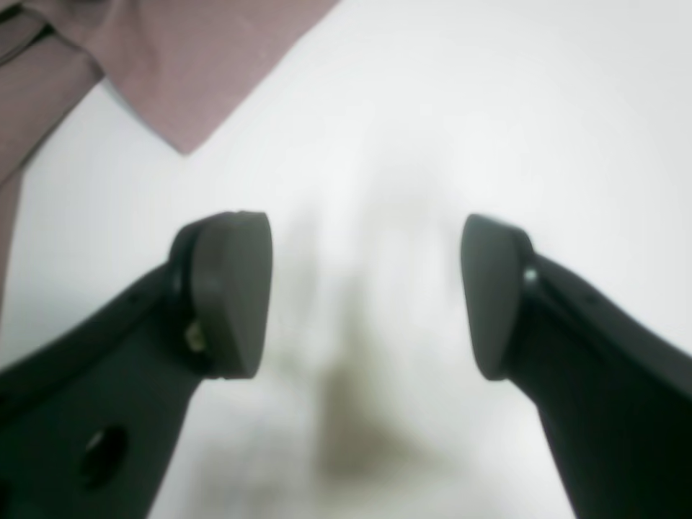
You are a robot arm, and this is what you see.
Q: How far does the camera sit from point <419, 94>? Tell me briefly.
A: 21.4 centimetres or so.
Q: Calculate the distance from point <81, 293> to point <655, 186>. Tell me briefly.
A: roughly 28.7 centimetres
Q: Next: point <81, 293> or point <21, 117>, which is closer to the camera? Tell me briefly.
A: Point <81, 293> is nearer.
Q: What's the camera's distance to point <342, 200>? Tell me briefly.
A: 20.1 centimetres.
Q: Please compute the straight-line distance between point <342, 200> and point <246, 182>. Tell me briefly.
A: Best guess: 5.2 centimetres.
